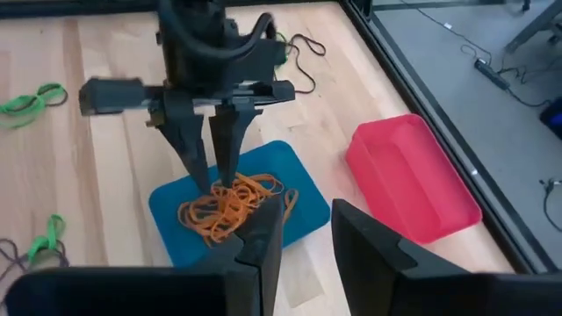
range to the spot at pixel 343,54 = 58.7 centimetres
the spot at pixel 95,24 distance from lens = 49.3 centimetres
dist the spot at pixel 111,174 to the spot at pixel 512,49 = 309.6 centimetres
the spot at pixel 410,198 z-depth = 45.4 centimetres
